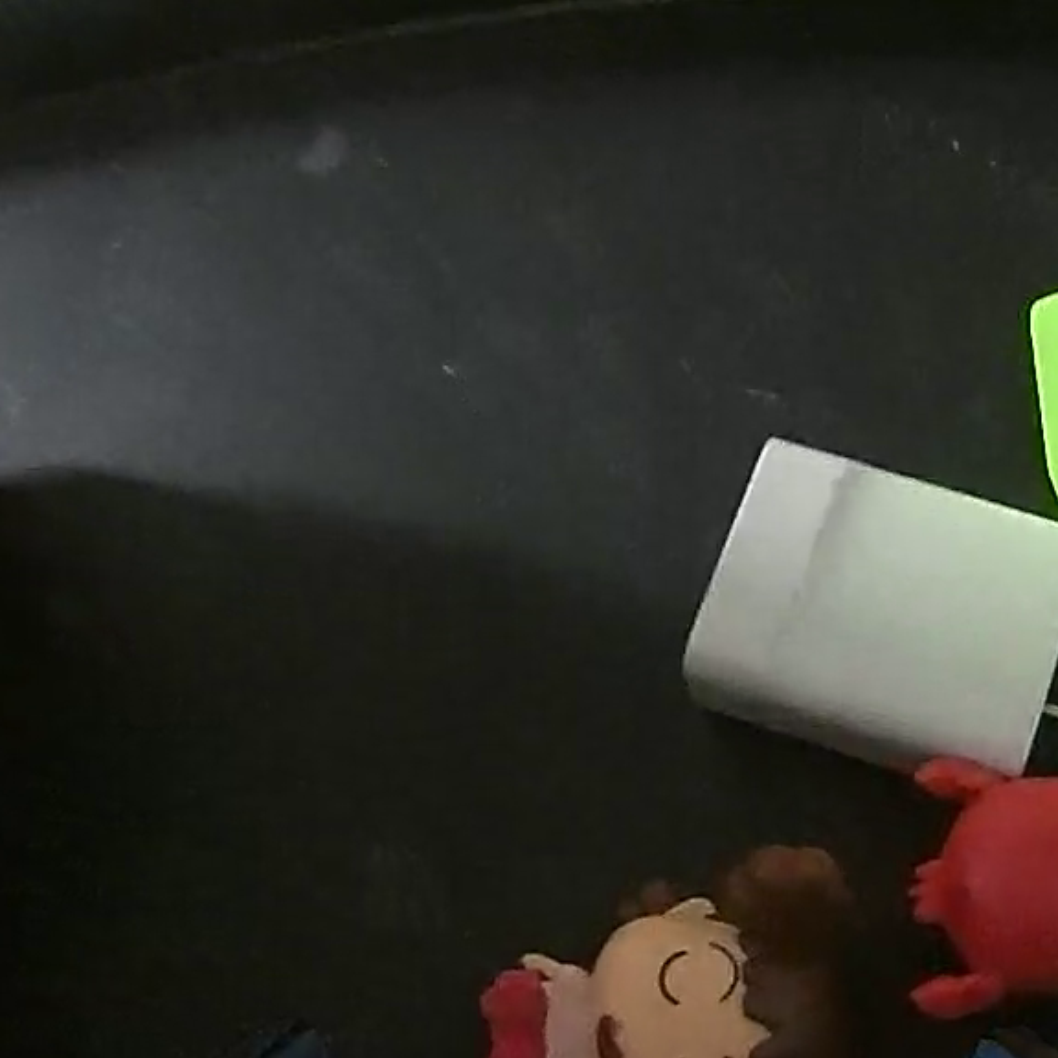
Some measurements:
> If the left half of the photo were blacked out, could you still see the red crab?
Yes.
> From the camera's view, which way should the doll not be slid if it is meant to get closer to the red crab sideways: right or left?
Left.
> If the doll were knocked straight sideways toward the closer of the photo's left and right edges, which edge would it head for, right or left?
Right.
